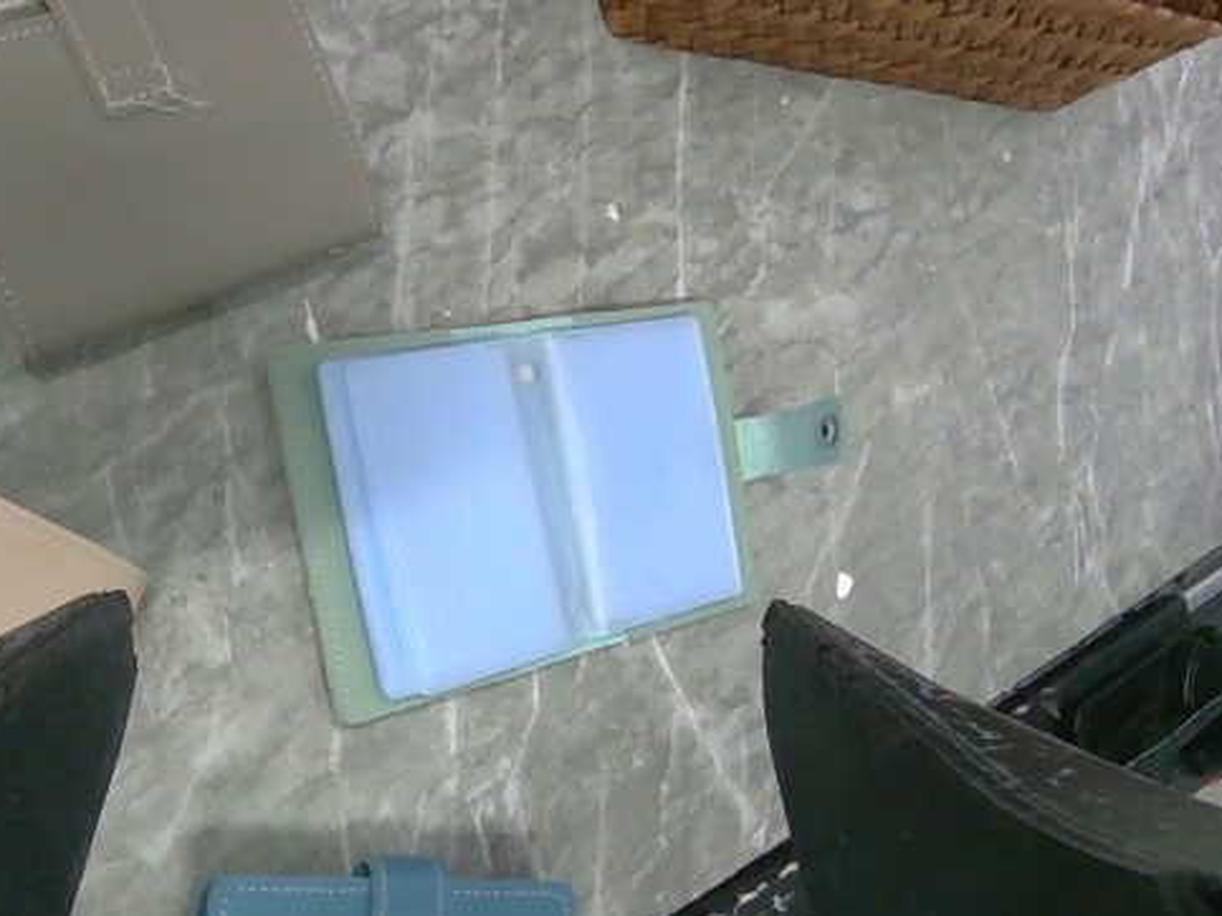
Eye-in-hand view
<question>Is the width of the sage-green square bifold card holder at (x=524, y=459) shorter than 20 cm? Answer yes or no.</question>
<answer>Yes</answer>
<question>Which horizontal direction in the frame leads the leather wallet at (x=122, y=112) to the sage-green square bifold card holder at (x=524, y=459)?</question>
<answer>Right</answer>
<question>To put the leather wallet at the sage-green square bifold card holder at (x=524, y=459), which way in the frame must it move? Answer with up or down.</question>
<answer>Down</answer>
